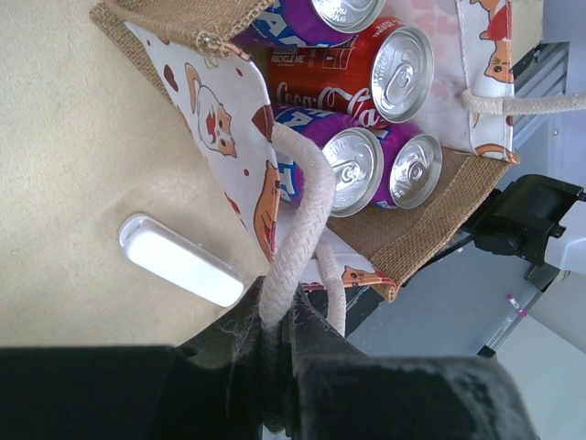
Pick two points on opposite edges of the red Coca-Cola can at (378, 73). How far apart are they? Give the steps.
Actual size ≈ 10.7 cm
Edges: (282, 102), (432, 57)
Size in the image = √((432 - 282)² + (102 - 57)²) = 157 px
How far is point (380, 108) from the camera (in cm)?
21.1
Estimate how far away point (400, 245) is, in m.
0.25
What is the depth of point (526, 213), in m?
0.36
